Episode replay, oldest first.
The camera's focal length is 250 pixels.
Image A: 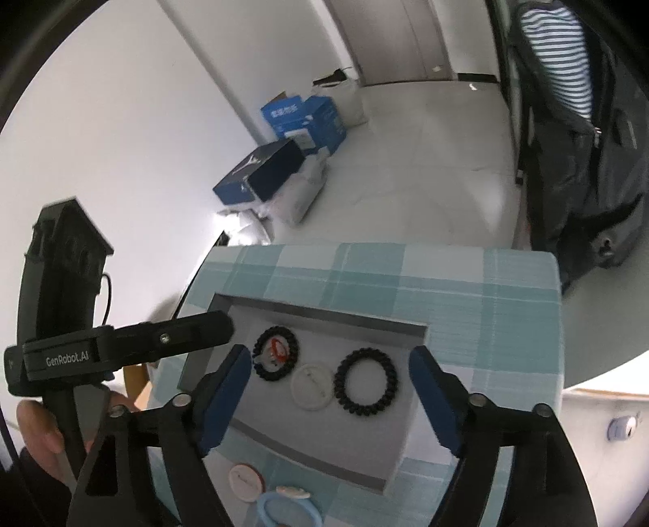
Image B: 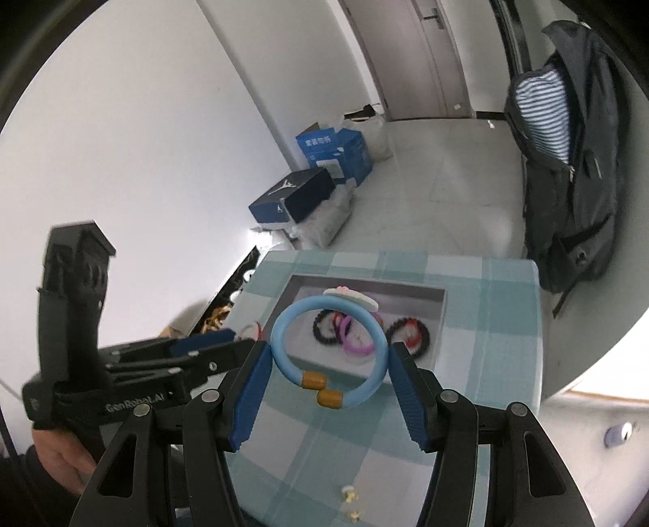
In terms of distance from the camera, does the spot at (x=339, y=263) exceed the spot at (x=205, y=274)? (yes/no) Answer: No
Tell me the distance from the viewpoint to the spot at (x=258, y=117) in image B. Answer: About 1041 millimeters
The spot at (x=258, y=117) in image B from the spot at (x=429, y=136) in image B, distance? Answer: About 1251 millimeters
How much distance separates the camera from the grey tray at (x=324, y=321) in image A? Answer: About 176 millimeters
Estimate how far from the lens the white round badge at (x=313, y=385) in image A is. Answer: About 194 millimeters
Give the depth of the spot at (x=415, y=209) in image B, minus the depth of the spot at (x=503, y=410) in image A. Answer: 1005 millimeters
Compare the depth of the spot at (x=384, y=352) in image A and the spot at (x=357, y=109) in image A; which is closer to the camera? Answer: The spot at (x=384, y=352) in image A
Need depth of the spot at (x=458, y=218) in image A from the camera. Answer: About 736 millimeters
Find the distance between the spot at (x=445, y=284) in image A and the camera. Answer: About 198 millimeters
